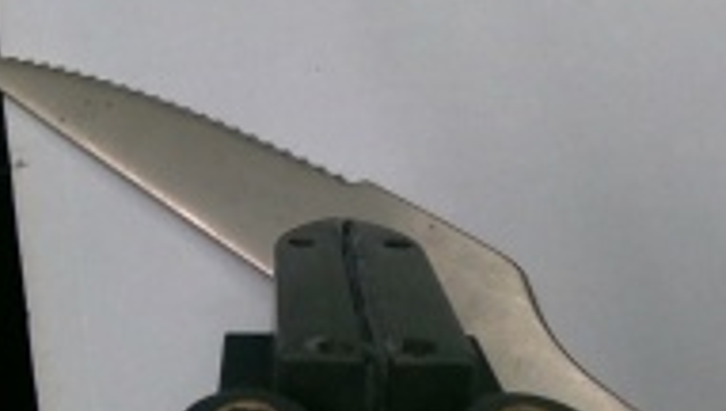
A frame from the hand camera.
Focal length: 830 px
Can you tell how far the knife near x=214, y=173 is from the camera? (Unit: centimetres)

Around 10.8 centimetres

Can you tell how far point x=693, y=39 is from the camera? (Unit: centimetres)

Around 13.5 centimetres

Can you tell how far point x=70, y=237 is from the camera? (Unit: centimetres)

Around 12.1 centimetres

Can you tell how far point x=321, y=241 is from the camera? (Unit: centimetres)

Around 9.5 centimetres

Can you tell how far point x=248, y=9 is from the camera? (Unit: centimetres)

Around 13.9 centimetres

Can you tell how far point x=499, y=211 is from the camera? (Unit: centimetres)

Around 12.2 centimetres

